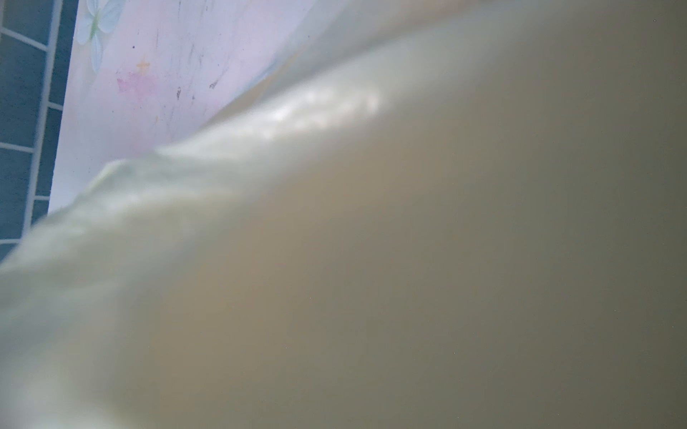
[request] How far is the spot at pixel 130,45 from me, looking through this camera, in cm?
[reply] 22.5cm
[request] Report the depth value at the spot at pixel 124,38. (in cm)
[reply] 23.2cm
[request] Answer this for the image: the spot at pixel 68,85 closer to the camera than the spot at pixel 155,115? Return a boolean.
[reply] false
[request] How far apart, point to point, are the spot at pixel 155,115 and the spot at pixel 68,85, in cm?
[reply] 21.6cm
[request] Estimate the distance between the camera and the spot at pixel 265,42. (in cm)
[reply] 14.8cm
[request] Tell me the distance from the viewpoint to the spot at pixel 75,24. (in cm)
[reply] 28.8cm
